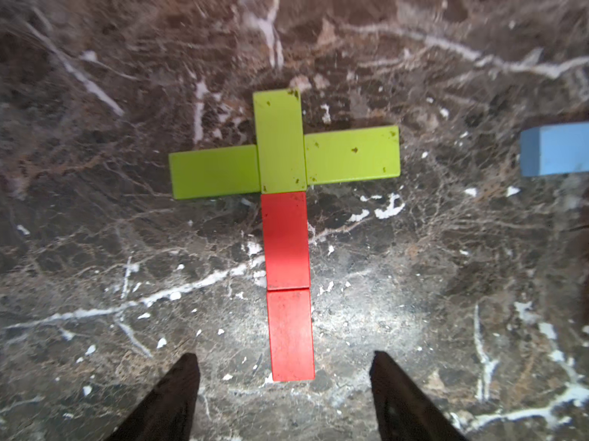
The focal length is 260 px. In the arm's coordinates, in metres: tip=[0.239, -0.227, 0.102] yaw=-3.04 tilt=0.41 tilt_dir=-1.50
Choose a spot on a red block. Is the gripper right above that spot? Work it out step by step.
Red block: at (288, 304)
Spot straight below the gripper: (282, 293)
Error right in the picture ~ 0.003 m
Error up in the picture ~ -0.006 m
Picture right, in the arm's axes = (cos(yaw), sin(yaw)) = (cos(-3.04), sin(-3.04)) = (-0.995, -0.101)
Picture up, in the arm's axes = (-sin(yaw), cos(yaw)) = (0.101, -0.995)
Move = error right * picture right + error up * picture up = 0.003 * (-0.995, -0.101) + (-0.006) * (0.101, -0.995) = (-0.004, 0.006) m
Target = tip + move = (0.239, -0.227) + (-0.004, 0.006) = (0.235, -0.221) m
Distance to move = sqrt((-0.004)**2 + 0.006**2) = 0.007 m
Lined up (within 0.02 m)? 0.007 < 0.02, so yes
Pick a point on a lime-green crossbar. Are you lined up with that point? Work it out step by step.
Lime-green crossbar: at (349, 155)
Spot straight below the gripper: (282, 293)
Error right in the picture ~ 0.043 m
Error up in the picture ~ 0.085 m
Picture right, in the arm's axes = (cos(yaw), sin(yaw)) = (cos(-3.04), sin(-3.04)) = (-0.995, -0.101)
Picture up, in the arm's axes = (-sin(yaw), cos(yaw)) = (0.101, -0.995)
Move = error right * picture right + error up * picture up = 0.043 * (-0.995, -0.101) + 0.085 * (0.101, -0.995) = (-0.034, -0.089) m
Target = tip + move = (0.239, -0.227) + (-0.034, -0.089) = (0.205, -0.316) m
Distance to move = sqrt((-0.034)**2 + (-0.089)**2) = 0.095 m
Lined up (within 0.02 m)? 0.095 >= 0.02, so no
